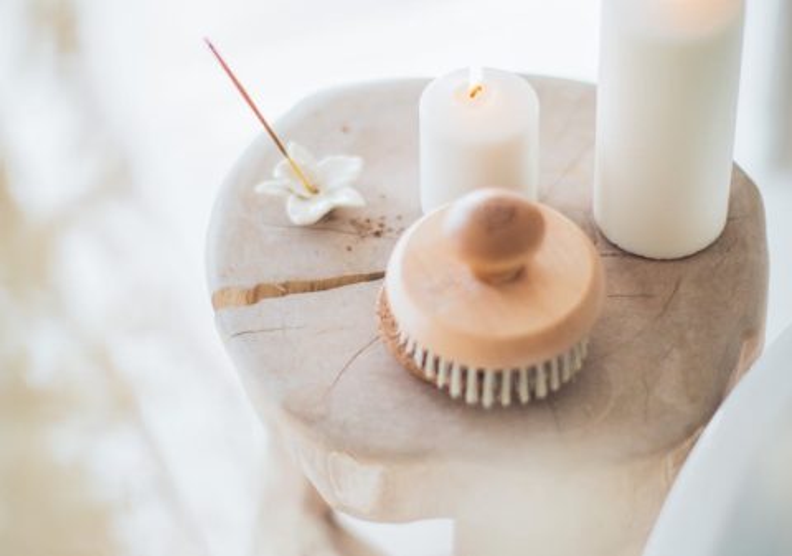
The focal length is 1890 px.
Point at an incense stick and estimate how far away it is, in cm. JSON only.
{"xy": [263, 119], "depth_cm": 106.0}
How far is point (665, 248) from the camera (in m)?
1.04
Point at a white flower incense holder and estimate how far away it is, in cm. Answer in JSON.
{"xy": [314, 185], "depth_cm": 109.0}
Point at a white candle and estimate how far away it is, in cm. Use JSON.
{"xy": [477, 136], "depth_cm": 101.1}
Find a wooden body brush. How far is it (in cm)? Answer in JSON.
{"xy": [492, 299], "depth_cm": 94.4}
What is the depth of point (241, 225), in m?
1.09
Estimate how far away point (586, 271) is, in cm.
95.3
